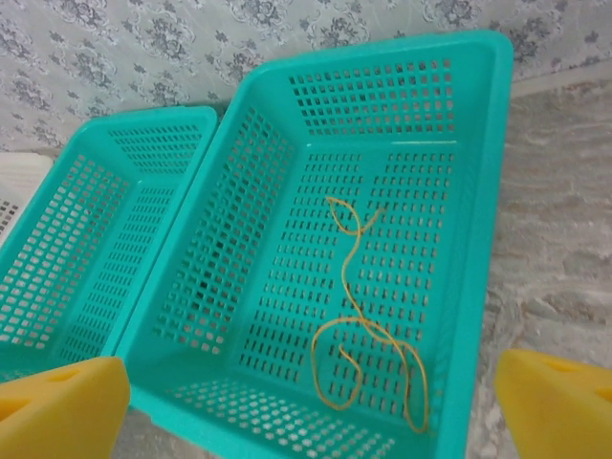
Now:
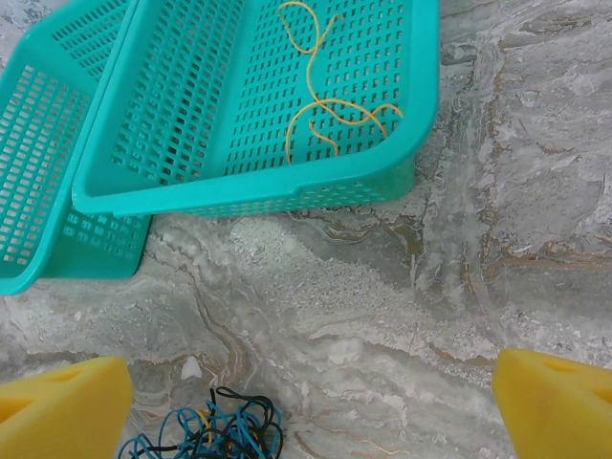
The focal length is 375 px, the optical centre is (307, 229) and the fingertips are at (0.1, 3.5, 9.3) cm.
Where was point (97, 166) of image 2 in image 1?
[141, 339]
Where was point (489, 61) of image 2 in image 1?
[510, 320]
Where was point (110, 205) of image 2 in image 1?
[149, 407]
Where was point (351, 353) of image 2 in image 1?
out of view
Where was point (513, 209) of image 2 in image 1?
out of view
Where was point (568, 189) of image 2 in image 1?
out of view
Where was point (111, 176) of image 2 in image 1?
[150, 348]
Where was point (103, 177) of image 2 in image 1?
[144, 350]
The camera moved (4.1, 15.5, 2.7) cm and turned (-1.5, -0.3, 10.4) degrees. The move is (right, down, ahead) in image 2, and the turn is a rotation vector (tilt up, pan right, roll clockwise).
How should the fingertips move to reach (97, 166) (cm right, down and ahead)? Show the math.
Match in image 1: (141, 339)
Lens distortion: small
Without the rotation = (141, 339) rotated by (1.5, 0.3, -10.4) degrees = (166, 356)
Parallax in y = 356 - 166 = 190 px
Pixels from centre = 356 - 229 = 127 px
Depth = (focal length × move down - pixels from centre × move ahead) / parallax = (375 × 15.5 - 127 × 2.7) / 190 = (5812.5 - 342.9) / 190 = 5469.6 / 190 = 28.8 cm
Right of the camera ≈ -16.3 cm
Down from the camera ≈ -4.9 cm
Offset = (right, down, depth) - fingertips = (-16.3, -4.9, 28.8) - (0.1, 3.5, 9.3) = (-16.4, -8.4, 19.5) cm
Between the fingers? no
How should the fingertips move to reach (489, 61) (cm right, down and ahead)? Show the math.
Match in image 1: (510, 320)
Lens distortion: small
Without the rotation = (510, 320) rotated by (1.5, 0.3, -10.4) degrees = (524, 272)
Parallax in y = 272 - 61 = 211 px
Pixels from centre = 272 - 229 = 43 px
Depth = (focal length × move down - pixels from centre × move ahead) / parallax = (375 × 15.5 - 43 × 2.7) / 211 = (5812.5 - 116.1) / 211 = 5696.4 / 211 = 27.0 cm
Right of the camera ≈ 13.3 cm
Down from the camera ≈ -12.3 cm
Offset = (right, down, depth) - fingertips = (13.3, -12.3, 27.0) - (0.1, 3.5, 9.3) = (13.2, -15.8, 17.7) cm
Between the fingers? no
